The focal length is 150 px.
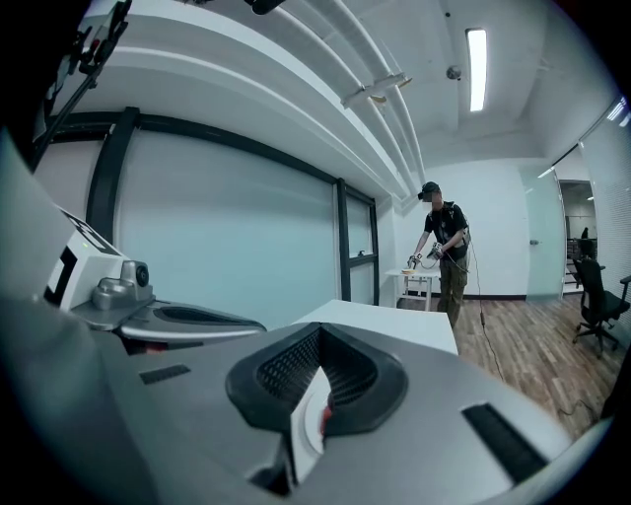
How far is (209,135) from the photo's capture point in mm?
590

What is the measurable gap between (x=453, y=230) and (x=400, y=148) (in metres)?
2.31

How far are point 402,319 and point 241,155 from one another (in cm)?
126.5

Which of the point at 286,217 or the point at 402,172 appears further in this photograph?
the point at 402,172

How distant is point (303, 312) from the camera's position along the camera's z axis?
1168 millimetres

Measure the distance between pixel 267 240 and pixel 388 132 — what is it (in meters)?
1.29

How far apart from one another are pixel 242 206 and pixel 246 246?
24.1 cm

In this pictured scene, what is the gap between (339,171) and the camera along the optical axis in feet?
4.20

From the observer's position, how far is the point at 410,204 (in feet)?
8.56

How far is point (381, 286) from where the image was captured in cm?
216.3

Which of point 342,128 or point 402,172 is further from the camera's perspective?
point 402,172

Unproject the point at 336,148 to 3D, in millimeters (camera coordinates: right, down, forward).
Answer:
(136, -749, 945)

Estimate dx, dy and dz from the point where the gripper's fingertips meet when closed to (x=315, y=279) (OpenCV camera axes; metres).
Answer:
(-0.009, 0.187, 1.182)

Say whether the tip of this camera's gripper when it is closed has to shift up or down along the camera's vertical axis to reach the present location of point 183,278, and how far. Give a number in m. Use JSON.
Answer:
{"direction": "down", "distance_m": 0.078}

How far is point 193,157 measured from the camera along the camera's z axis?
0.59 meters

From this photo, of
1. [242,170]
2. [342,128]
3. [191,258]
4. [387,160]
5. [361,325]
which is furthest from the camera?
[387,160]

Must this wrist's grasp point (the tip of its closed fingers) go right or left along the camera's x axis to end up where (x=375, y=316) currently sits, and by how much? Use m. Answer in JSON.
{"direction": "right", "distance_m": 0.269}

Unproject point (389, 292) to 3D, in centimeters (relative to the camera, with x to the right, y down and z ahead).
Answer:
(108.4, 60.5, 207.5)

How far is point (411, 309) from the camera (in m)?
2.12

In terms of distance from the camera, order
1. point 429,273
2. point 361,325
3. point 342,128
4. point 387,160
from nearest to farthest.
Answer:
point 361,325, point 342,128, point 429,273, point 387,160

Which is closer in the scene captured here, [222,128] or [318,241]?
[222,128]

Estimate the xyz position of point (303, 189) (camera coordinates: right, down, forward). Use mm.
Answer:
(-121, -519, 1181)

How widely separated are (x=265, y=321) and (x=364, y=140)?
5.431 feet

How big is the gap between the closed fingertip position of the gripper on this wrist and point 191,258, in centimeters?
81.3

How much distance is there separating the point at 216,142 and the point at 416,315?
1397 millimetres

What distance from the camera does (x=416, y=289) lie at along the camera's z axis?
2411mm

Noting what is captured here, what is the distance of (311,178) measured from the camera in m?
1.25
